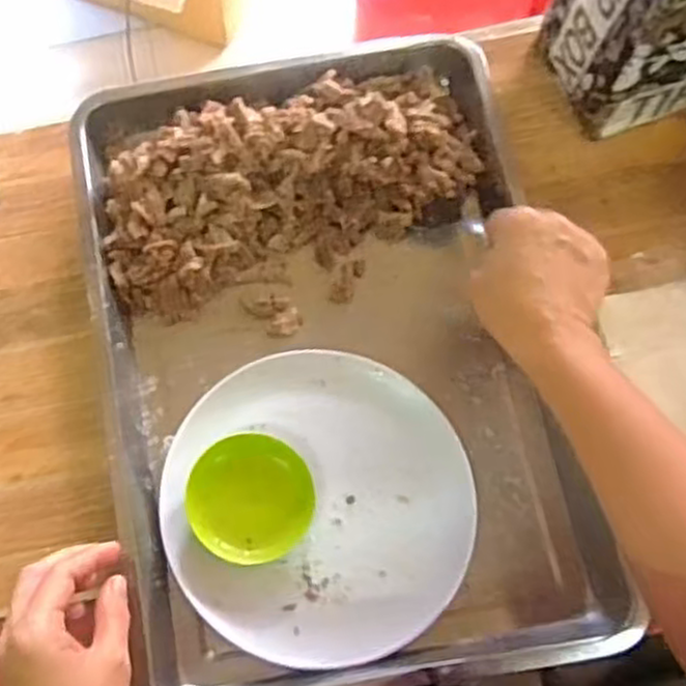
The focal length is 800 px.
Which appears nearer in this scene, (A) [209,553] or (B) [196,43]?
(A) [209,553]

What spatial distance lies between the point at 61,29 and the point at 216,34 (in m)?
0.319

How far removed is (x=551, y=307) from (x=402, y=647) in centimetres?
25.0

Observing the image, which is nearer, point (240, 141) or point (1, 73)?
point (240, 141)

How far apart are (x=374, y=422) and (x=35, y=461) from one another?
0.846 ft

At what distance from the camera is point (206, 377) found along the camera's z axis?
609 mm

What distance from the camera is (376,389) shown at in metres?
0.600

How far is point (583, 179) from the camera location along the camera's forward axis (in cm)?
68.2

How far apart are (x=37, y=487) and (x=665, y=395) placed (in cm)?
47.8

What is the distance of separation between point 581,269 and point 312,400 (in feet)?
0.692

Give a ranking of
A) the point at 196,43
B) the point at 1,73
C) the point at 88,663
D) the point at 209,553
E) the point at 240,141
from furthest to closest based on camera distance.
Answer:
the point at 196,43 → the point at 1,73 → the point at 240,141 → the point at 209,553 → the point at 88,663

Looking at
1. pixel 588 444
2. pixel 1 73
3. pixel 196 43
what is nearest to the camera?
pixel 588 444

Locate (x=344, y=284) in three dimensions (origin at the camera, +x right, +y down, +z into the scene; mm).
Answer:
(-2, -45, 628)

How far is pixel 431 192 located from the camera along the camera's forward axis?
0.634 metres

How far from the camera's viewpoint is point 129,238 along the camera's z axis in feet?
1.972

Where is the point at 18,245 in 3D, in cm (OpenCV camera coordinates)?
(-27.2, -8.1, 63.9)

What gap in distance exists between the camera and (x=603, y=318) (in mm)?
639

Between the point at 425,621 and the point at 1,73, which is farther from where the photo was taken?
the point at 1,73

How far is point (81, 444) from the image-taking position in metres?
0.588

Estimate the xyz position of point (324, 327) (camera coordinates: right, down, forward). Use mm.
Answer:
(-17, -11, 622)

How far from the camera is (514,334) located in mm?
504

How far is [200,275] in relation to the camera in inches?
23.78

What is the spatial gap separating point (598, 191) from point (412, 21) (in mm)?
743
